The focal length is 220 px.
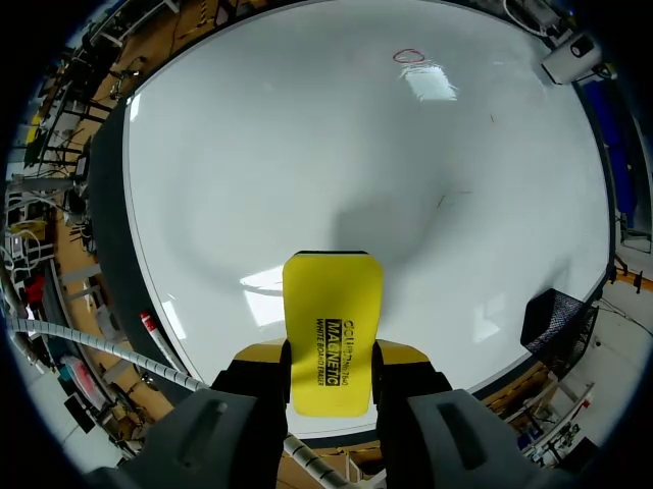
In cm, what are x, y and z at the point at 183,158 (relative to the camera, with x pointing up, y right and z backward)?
(9.6, -15.8, -17.3)

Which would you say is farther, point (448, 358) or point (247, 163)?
point (448, 358)

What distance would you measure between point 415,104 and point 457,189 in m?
0.092

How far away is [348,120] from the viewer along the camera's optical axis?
166 millimetres

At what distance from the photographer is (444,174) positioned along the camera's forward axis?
169mm

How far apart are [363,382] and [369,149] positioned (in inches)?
6.81

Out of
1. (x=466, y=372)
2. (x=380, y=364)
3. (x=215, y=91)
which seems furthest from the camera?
(x=466, y=372)

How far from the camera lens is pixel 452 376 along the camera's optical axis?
202mm

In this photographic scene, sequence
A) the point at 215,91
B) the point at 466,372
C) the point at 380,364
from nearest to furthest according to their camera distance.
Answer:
1. the point at 380,364
2. the point at 215,91
3. the point at 466,372

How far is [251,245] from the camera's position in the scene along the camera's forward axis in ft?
0.604

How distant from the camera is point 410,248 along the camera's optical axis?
180 millimetres

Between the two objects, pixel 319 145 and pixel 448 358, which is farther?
pixel 448 358

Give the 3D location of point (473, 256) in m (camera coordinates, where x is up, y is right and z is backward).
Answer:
(-0.007, 0.140, -0.180)

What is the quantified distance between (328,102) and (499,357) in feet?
1.200

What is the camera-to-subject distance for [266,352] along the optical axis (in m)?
0.081

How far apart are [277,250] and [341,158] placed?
0.317ft

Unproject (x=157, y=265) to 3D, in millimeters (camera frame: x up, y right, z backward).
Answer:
(-19, -205, -191)

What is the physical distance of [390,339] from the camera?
19.4 cm

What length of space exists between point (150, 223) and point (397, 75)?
313 mm

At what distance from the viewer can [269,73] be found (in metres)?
0.159

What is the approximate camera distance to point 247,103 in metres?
0.164

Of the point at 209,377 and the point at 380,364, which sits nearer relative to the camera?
the point at 380,364

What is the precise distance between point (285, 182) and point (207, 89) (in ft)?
0.525
